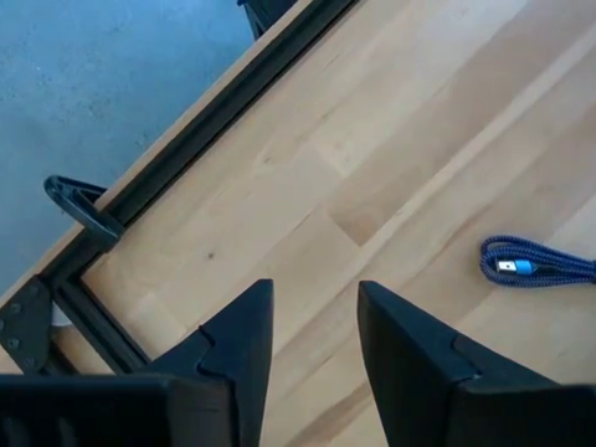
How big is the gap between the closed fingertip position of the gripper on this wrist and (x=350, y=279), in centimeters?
21.5

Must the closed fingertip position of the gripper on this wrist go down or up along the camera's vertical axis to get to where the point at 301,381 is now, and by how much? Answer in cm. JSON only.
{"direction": "down", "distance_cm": 10.5}

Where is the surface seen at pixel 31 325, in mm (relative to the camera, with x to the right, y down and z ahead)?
(-213, 82, 307)

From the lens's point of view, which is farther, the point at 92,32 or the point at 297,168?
the point at 92,32

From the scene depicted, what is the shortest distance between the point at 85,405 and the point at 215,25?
4.324ft

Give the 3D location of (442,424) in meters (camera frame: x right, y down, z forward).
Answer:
(0.022, 0.031, 0.063)

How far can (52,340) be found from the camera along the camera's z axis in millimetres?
317

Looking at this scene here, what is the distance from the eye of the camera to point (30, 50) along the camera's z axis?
4.008ft

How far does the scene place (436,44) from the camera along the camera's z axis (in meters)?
0.33

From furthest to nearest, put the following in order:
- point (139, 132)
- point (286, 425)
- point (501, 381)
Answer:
1. point (139, 132)
2. point (286, 425)
3. point (501, 381)

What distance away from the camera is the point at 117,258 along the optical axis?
1.088ft

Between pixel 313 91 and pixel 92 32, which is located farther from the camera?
pixel 92 32

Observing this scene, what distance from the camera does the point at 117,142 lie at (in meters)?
1.17

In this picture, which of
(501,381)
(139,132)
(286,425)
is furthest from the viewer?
(139,132)

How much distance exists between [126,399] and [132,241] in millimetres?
323

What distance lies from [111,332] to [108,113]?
1052 millimetres

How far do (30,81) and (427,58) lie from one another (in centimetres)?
133.3

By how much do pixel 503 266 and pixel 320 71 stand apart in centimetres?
20.7

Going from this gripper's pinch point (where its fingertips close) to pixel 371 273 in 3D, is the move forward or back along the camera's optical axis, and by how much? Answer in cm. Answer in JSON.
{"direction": "forward", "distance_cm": 21.0}

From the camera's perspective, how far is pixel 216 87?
0.32 m

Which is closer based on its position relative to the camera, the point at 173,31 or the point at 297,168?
the point at 297,168

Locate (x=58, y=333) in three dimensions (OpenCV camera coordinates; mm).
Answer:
(-199, 92, 321)

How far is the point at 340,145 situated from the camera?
0.33m

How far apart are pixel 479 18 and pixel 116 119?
110.8 centimetres

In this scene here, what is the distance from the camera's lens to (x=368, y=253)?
0.32 metres

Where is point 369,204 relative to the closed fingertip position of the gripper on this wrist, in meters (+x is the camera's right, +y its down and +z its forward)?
(0.052, -0.035, 0.214)

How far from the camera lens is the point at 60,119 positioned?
47.03 inches
